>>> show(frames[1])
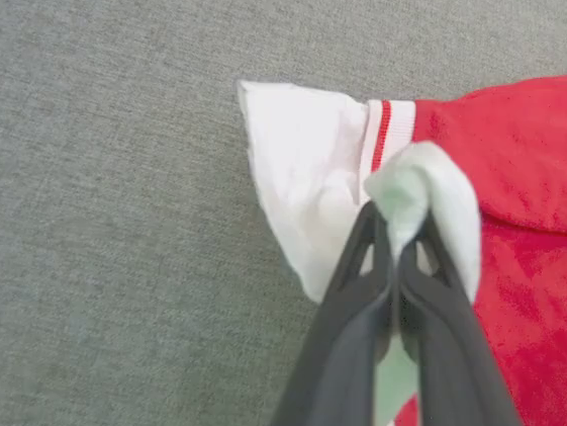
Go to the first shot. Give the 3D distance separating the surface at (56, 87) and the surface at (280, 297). Estimated: 103 millimeters.
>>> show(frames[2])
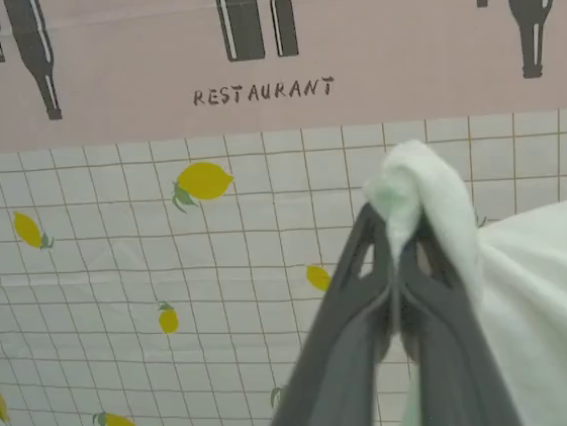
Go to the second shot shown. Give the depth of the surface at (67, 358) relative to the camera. Estimated at 837 millimeters.
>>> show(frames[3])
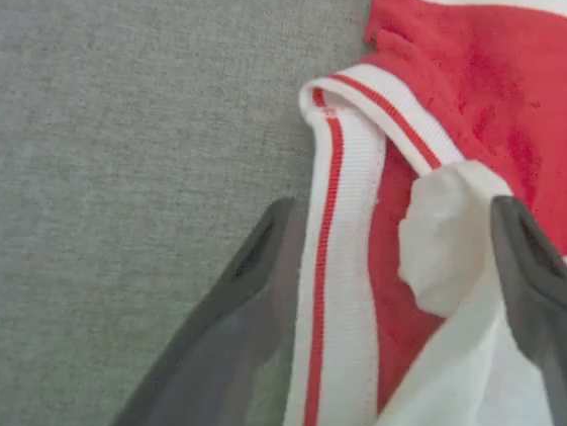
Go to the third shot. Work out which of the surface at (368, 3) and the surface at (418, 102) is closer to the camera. Closer: the surface at (418, 102)
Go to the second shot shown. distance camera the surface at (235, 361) I'd say 742 millimeters.
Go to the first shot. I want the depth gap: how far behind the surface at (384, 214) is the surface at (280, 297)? Estimated 73 millimeters.
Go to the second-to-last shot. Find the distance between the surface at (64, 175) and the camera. The camera is 708 millimeters from the surface at (64, 175).
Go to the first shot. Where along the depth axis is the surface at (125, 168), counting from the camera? It's 170 millimeters away.
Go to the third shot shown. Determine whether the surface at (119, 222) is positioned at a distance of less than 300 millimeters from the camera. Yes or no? Yes
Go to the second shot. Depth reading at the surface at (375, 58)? It's 529 millimeters away.
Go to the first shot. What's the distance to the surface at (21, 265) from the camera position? Around 157 millimeters.
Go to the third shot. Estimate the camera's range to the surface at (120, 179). Estimated at 145 millimeters.
